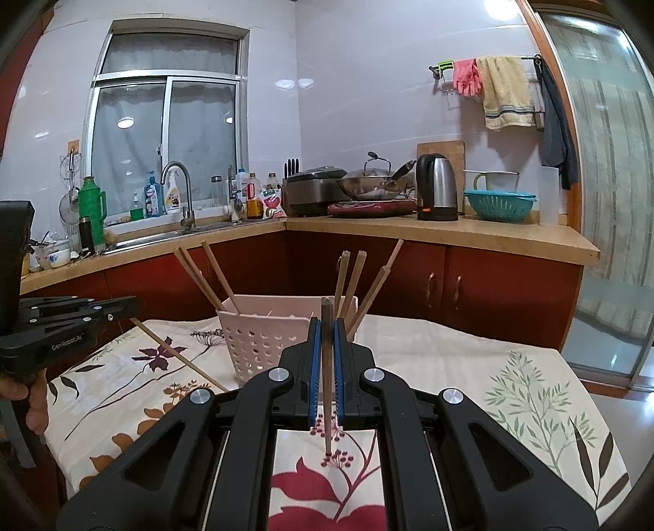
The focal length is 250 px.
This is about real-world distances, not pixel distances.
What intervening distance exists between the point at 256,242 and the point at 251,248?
37 mm

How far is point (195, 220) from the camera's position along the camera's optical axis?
1285 mm

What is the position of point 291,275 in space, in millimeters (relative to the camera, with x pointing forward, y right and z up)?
(1165, -167, -56)

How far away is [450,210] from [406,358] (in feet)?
1.80

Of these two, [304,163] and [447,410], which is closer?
[447,410]

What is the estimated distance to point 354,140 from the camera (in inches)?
54.70

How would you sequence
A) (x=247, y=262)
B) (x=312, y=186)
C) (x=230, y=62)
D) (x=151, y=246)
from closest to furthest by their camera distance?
(x=151, y=246) → (x=247, y=262) → (x=312, y=186) → (x=230, y=62)

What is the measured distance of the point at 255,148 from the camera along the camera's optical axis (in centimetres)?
151.0

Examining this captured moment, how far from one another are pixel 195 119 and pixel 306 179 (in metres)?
1.02

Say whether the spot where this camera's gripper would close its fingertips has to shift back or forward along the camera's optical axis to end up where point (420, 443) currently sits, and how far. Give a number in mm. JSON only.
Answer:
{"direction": "back", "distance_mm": 80}

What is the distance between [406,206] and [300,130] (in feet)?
3.88

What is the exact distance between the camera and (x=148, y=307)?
2.376ft

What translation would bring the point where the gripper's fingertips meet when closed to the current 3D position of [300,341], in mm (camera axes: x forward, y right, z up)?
(164, -34, -58)

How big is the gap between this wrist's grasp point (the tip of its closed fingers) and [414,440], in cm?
8.2

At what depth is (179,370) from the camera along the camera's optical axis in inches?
15.10

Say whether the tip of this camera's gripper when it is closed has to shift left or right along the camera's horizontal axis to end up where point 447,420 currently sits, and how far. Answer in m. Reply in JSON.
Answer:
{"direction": "right", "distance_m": 0.034}

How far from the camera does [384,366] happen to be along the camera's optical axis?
0.40 meters

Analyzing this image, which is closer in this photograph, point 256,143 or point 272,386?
point 272,386

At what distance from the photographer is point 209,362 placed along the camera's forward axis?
0.42 metres

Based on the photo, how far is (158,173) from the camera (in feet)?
4.01

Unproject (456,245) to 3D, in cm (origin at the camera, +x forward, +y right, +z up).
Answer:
(57.0, 32.2, 4.4)

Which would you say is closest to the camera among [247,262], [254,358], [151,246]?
[254,358]

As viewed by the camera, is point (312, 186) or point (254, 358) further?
point (312, 186)

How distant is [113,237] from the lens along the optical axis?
91.7cm

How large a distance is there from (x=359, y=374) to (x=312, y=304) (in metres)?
0.26

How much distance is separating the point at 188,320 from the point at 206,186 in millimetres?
1014

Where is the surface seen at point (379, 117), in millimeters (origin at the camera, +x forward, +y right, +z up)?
(1228, 297, 825)
